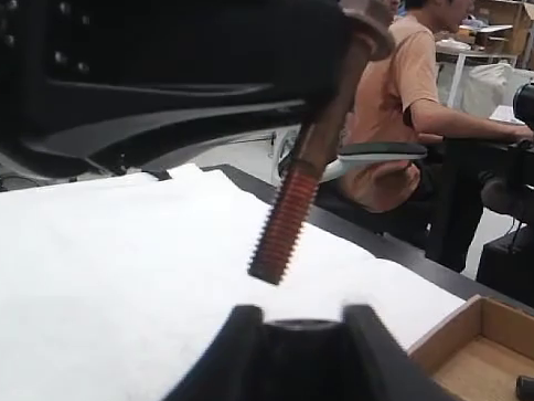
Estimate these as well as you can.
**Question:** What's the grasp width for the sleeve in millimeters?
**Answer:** 117 millimetres or so.

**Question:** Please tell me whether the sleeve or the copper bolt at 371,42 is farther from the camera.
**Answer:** The sleeve is the farther one.

